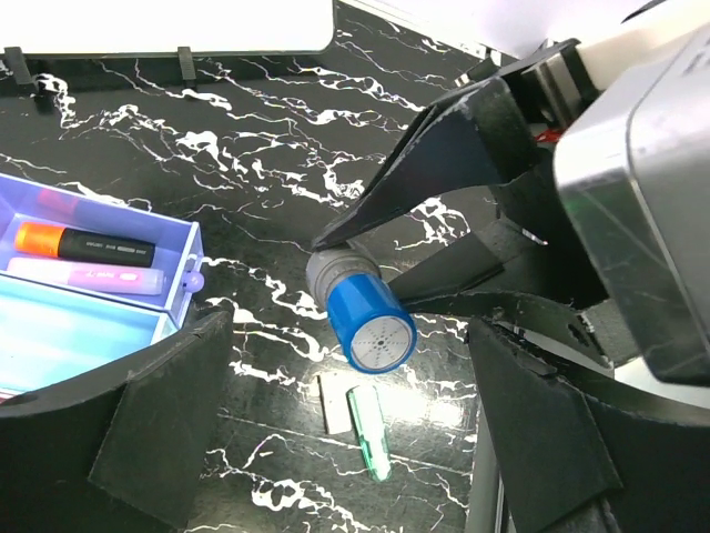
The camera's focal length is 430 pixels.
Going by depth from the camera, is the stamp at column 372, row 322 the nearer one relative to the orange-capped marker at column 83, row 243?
yes

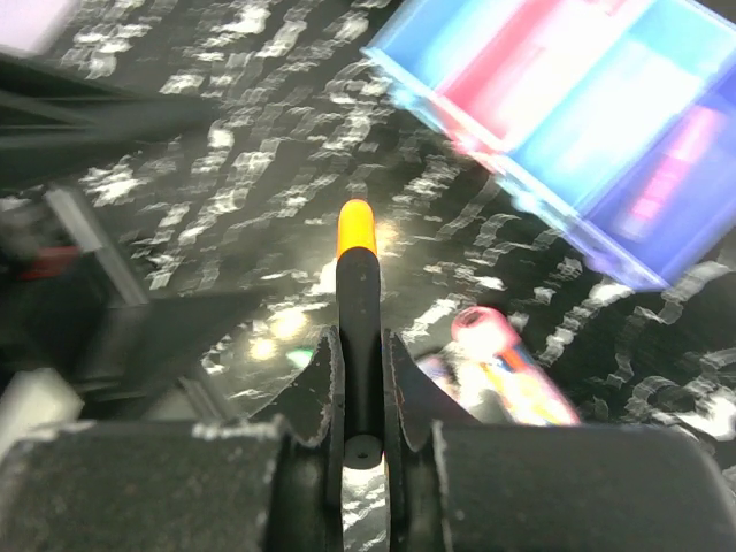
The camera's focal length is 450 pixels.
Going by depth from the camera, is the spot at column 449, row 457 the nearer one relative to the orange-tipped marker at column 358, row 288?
yes

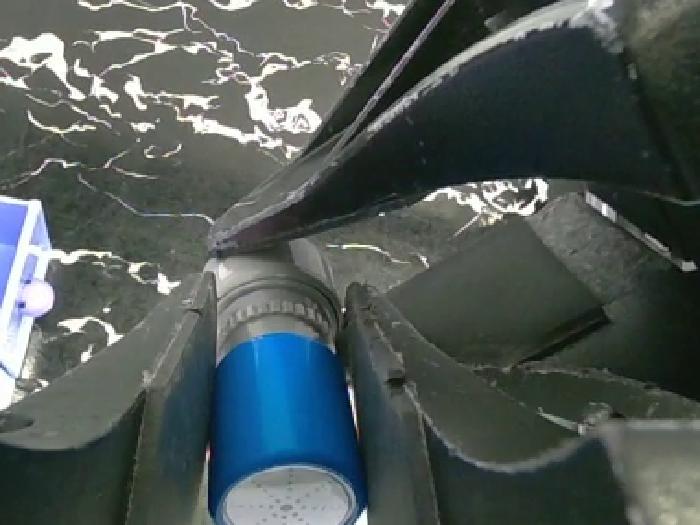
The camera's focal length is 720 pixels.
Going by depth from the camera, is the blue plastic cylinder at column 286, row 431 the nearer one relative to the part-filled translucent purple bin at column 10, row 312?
yes

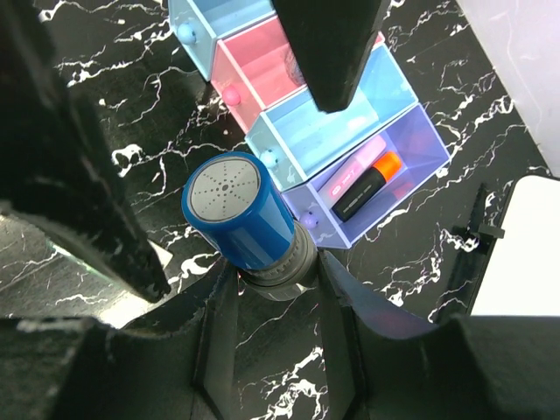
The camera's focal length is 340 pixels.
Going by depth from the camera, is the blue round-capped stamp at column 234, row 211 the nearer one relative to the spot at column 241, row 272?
yes

